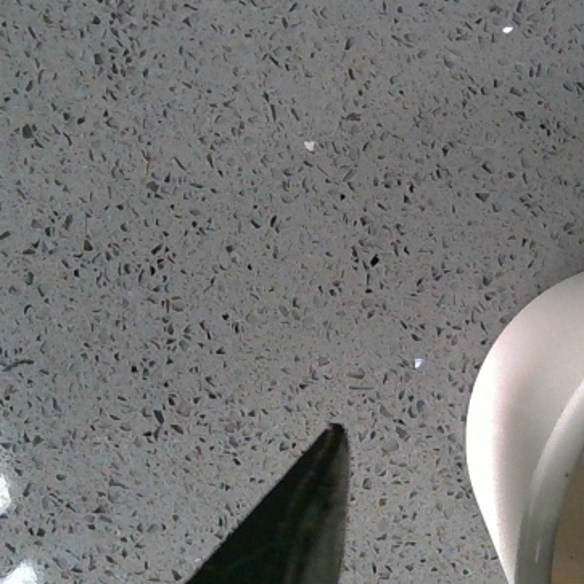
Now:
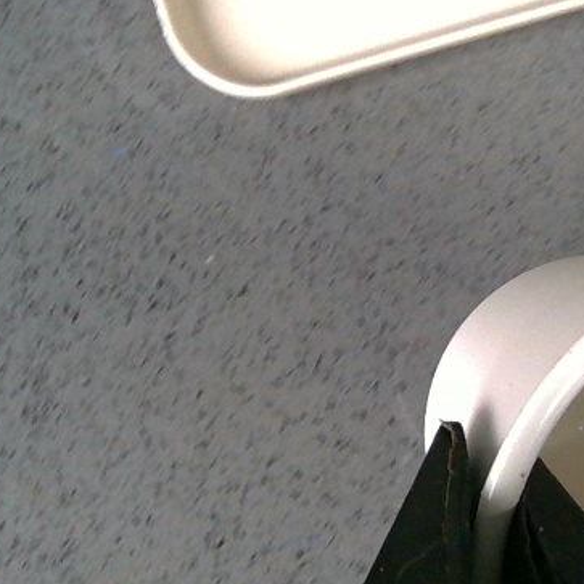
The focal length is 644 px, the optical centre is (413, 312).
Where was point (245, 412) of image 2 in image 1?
[416, 69]
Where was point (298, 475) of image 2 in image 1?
[489, 164]
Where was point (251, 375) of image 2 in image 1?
[426, 16]
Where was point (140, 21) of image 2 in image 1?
out of view
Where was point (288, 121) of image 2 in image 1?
out of view
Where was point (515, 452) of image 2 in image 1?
moved
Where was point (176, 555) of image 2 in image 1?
[314, 269]
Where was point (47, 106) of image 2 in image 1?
out of view
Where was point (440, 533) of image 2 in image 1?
on the gripper
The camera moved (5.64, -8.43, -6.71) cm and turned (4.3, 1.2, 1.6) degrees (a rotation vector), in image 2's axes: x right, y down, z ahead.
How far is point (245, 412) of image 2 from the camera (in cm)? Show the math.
Same point in image 1: (416, 69)
Lens distortion: small
With the camera's turn undone = (416, 69) rotated by (-4.3, -1.2, -1.6) degrees = (397, 123)
Shift in y = 123 - 412 = -289 px
Pixels from centre = 123 - 312 = -189 px
Depth = (focal length × move down - pixels from centre × move ahead) / shift = (644 × (-8.43) - (-189) × (-6.71)) / (-289) = (-5428.92 - 1268.19) / (-289) = -6697.11 / (-289) = 23.2 cm
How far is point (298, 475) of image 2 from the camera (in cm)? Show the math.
Same point in image 1: (489, 164)
Lens distortion: small
With the camera's turn undone = (489, 164) rotated by (-4.3, -1.2, -1.6) degrees = (471, 213)
Shift in y = 213 - 475 = -262 px
Pixels from centre = 213 - 312 = -99 px
Depth = (focal length × move down - pixels from centre × move ahead) / shift = (644 × (-8.43) - (-99) × (-6.71)) / (-262) = (-5428.92 - 664.29) / (-262) = -6093.21 / (-262) = 23.3 cm
